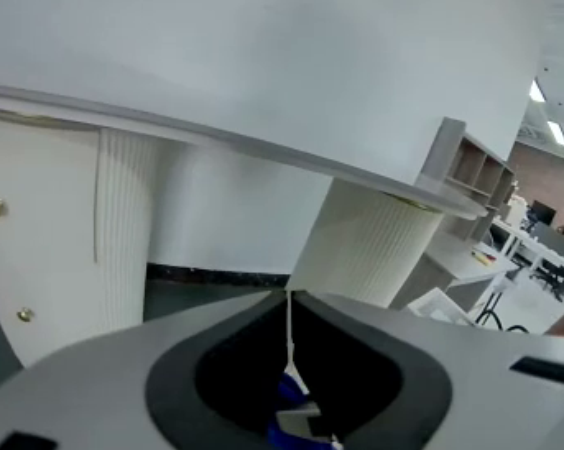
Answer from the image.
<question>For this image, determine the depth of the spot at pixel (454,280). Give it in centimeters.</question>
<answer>100.1 centimeters</answer>
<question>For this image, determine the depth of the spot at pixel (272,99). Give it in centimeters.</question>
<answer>74.0 centimeters</answer>
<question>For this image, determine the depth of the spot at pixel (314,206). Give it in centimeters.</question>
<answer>105.7 centimeters</answer>
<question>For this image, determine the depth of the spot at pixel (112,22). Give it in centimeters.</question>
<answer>46.8 centimeters</answer>
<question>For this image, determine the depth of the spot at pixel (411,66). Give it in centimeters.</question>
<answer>82.0 centimeters</answer>
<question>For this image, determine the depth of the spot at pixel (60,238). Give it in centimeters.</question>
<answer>30.0 centimeters</answer>
